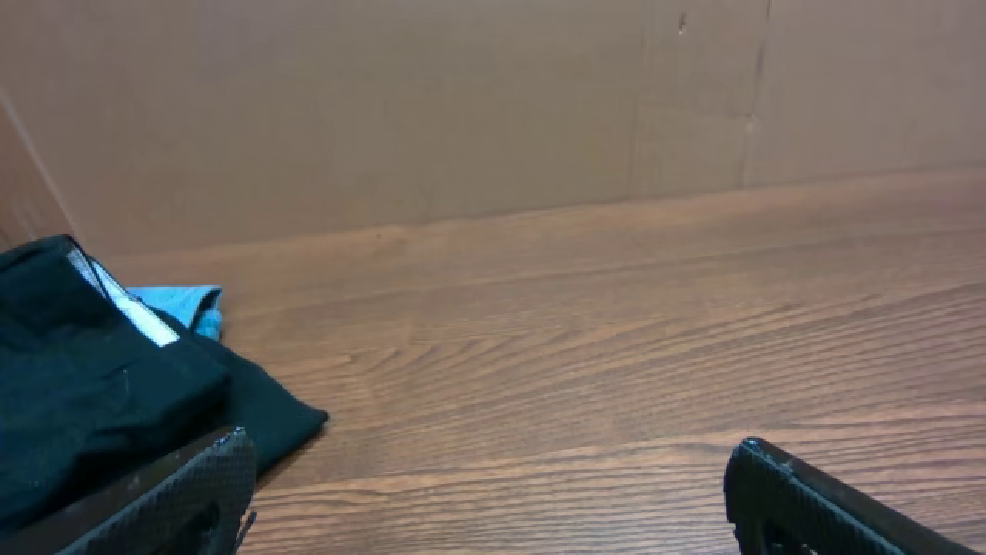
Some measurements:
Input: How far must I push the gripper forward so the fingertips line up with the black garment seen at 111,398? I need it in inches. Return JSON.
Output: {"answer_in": 5.5}
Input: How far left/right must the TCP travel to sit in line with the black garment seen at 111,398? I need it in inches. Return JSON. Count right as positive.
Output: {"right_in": -8.1}
